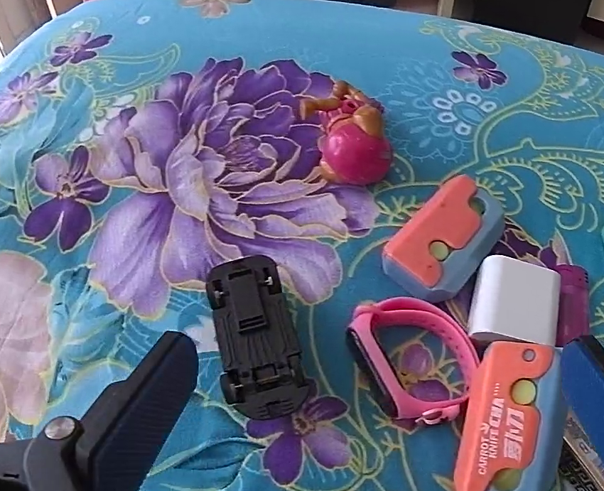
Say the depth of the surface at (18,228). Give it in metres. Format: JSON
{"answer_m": 0.247}
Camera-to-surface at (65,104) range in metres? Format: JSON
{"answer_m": 0.313}
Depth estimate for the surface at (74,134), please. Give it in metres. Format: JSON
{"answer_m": 0.288}
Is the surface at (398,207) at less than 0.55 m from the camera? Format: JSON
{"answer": true}
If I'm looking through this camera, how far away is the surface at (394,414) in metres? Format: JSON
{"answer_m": 0.174}
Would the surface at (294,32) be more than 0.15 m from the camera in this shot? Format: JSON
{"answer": true}
